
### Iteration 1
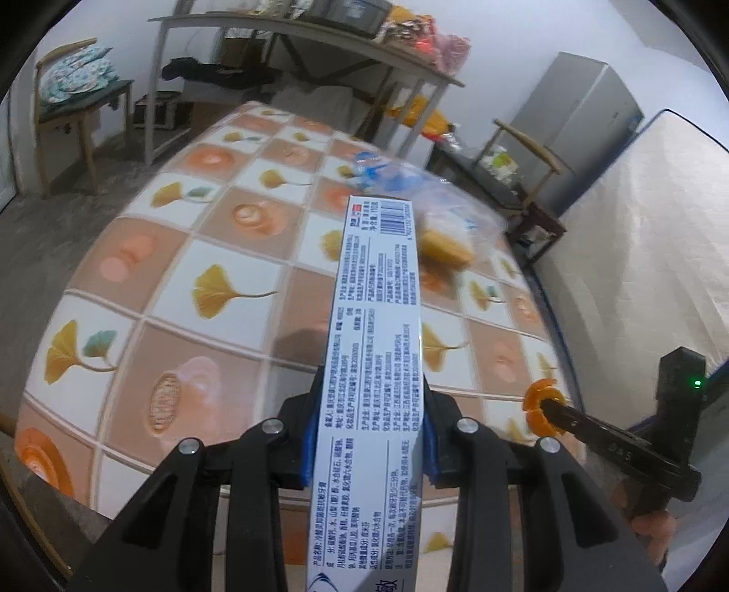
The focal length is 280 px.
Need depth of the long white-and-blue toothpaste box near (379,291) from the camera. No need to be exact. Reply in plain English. 11 centimetres from the camera.

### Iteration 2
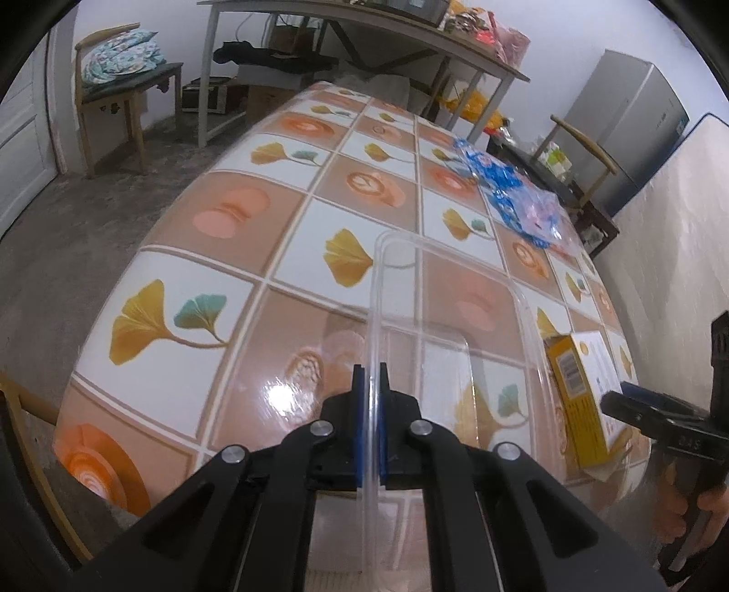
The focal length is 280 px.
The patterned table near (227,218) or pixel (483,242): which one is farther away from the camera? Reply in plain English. Pixel (483,242).
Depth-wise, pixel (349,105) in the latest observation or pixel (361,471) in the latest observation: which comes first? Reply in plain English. Should be pixel (361,471) in the latest observation.
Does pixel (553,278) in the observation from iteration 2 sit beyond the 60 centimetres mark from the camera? no
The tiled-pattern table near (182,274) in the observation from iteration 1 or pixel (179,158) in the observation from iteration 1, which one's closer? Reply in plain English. The tiled-pattern table near (182,274) in the observation from iteration 1 is in front.
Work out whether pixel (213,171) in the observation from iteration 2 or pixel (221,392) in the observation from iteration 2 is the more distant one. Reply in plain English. I think pixel (213,171) in the observation from iteration 2.
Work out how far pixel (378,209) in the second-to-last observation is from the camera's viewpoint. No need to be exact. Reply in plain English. That's 14 centimetres.
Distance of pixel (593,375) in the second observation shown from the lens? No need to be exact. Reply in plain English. Approximately 17 centimetres.
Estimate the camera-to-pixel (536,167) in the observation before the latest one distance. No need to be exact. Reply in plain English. Maybe 145 centimetres.
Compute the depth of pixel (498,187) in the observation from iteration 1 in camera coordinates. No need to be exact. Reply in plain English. I'd say 114 centimetres.
